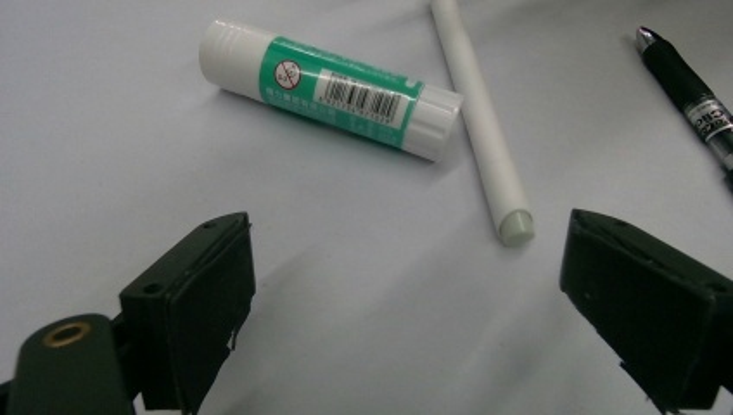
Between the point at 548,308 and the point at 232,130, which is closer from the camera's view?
the point at 548,308

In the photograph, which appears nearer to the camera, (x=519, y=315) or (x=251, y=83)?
(x=519, y=315)

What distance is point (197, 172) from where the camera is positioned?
0.133 m

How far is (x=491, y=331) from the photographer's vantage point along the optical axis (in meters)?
0.110

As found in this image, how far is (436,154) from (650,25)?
17.0 cm

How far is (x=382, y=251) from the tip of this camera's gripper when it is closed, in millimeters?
13

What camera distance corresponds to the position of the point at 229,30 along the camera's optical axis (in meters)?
0.137

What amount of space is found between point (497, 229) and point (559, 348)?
4.0 centimetres

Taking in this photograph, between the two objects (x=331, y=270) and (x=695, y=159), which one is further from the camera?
(x=695, y=159)

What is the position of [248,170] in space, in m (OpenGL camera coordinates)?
(-0.042, 0.013, -0.135)

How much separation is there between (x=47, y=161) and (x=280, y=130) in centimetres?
8.2

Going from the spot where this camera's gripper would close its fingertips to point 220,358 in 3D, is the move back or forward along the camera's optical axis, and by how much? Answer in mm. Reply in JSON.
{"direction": "back", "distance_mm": 39}

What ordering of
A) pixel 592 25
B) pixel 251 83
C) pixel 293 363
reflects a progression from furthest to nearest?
pixel 592 25, pixel 251 83, pixel 293 363

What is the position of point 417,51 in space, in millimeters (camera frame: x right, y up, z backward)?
(25, 74, -178)

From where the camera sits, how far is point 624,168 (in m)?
0.148

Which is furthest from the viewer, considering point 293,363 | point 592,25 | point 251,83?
point 592,25

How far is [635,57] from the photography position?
187 millimetres

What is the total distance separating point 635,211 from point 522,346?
72mm

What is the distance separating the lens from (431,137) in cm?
12.8

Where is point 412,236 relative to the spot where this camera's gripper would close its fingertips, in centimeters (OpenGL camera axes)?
(0.5, -0.3, -1.3)

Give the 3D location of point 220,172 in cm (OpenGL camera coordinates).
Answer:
(-5.2, 1.2, -13.4)

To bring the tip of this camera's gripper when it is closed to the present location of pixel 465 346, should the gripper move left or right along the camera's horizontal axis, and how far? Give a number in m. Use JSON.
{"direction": "right", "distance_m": 0.018}

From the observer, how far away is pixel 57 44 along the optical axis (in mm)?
164

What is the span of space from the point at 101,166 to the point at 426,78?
0.134 meters

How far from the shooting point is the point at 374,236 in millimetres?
124

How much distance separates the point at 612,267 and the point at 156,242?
0.405 ft

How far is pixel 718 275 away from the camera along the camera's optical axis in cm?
6.1
